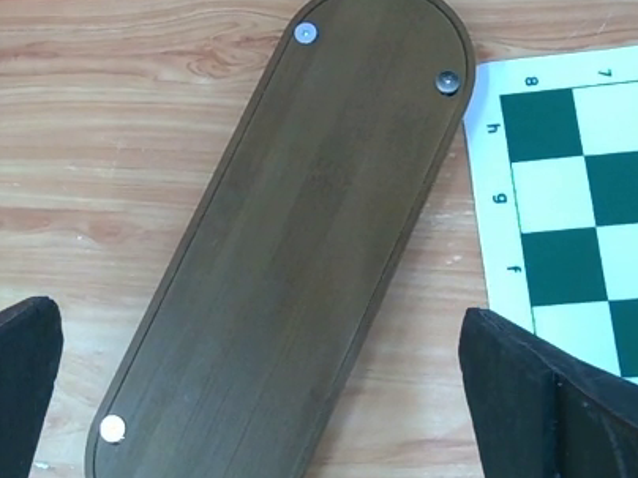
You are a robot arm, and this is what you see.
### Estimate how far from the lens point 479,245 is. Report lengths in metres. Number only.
0.346

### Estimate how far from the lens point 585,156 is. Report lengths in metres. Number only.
0.350

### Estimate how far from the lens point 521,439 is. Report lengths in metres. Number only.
0.110

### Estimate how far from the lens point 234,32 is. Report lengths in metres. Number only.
0.378

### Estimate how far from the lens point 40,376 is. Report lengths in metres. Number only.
0.134

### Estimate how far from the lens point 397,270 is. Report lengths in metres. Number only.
0.348

